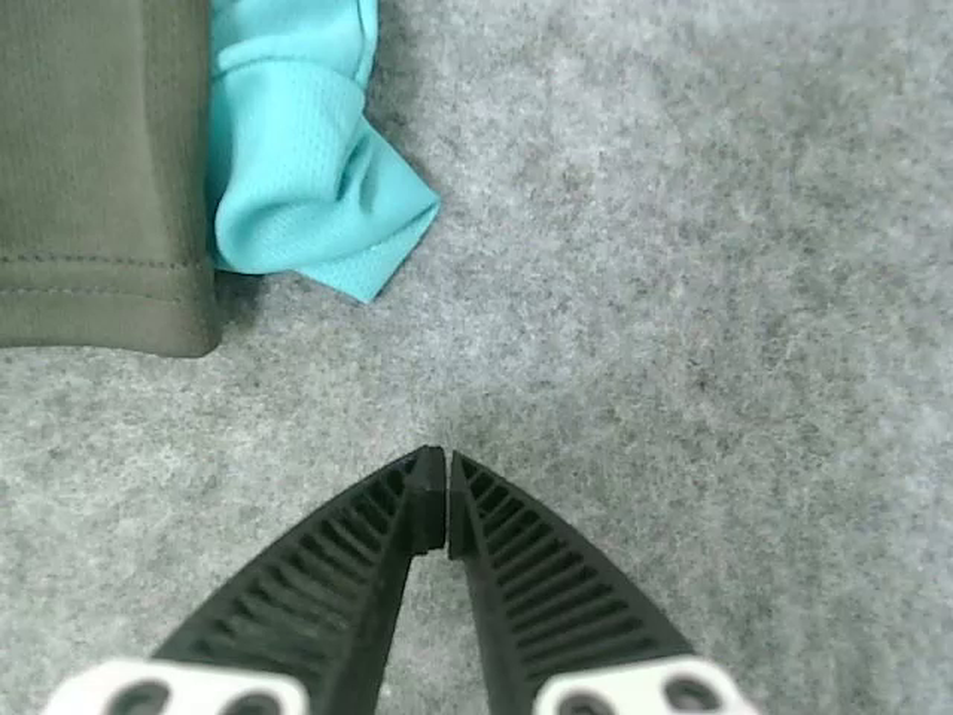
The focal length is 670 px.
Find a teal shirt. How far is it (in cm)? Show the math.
Position in the image: (306, 179)
Edge pixels: (206, 151), (395, 151)
Apparent size = 395 - 206 = 189 px
True size ~ 3.4 cm
Depth = focal length * true size / apparent size = 670 * 3.4 / 189 = 12.1 cm
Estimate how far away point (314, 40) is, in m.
0.12
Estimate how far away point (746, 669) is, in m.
0.13
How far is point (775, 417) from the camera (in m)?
0.14
